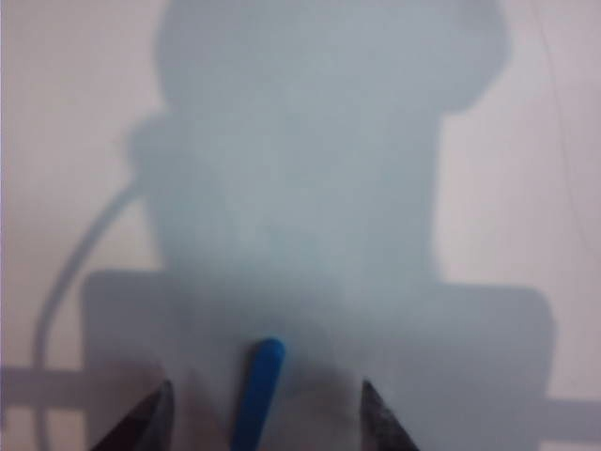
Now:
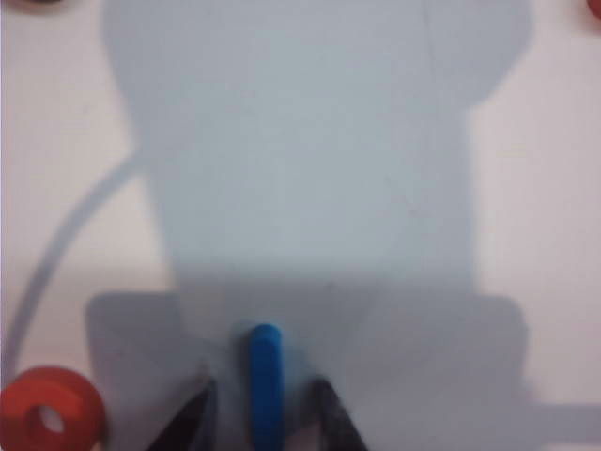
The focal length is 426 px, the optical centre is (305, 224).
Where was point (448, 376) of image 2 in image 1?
out of view
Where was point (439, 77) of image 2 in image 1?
out of view
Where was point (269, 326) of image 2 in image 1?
moved
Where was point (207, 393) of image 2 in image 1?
on the gripper
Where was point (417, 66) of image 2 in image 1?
out of view
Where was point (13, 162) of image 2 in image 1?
out of view
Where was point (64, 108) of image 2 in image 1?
out of view
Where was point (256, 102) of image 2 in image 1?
out of view
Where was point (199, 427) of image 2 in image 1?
on the gripper
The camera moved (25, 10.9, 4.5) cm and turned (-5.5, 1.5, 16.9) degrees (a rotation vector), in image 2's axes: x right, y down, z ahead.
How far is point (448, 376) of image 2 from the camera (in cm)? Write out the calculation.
Match in image 1: out of view, so can't triangulate
Estimated depth: about 9.9 cm
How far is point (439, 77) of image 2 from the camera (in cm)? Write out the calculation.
Match in image 1: out of view, so can't triangulate
Estimated depth: about 8.3 cm
